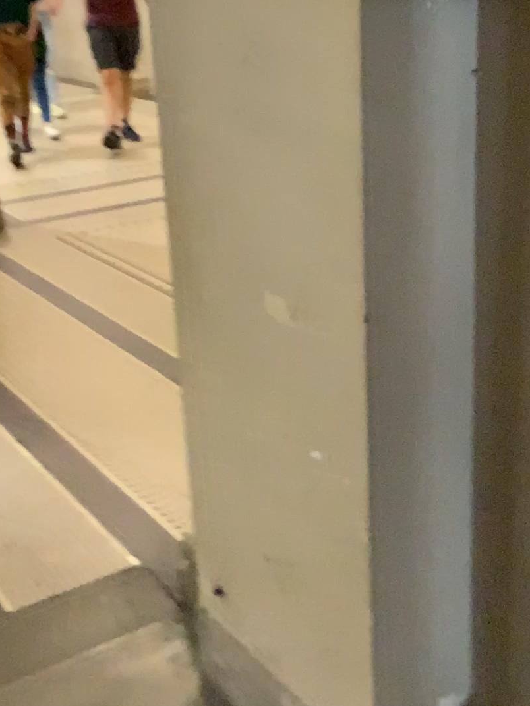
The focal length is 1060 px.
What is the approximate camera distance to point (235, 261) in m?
1.69

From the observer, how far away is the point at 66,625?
244 centimetres

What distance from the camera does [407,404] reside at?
5.05ft

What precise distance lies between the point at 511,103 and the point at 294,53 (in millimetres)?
298

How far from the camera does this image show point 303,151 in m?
1.46

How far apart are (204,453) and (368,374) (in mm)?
549

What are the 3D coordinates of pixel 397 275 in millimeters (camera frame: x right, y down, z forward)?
(183, -107, 1462)

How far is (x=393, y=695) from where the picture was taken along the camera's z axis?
67.1 inches

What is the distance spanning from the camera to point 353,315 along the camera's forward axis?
146cm

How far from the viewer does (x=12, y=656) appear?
2357mm

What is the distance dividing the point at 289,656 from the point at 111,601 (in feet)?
2.54

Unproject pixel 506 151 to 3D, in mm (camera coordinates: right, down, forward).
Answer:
(318, -265, 1387)

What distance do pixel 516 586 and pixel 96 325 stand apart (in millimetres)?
2962

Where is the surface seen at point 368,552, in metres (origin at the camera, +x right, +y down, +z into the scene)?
(0.15, 0.30, 1.59)

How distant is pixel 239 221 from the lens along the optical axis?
1.65m

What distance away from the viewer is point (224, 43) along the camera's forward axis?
1.56 meters
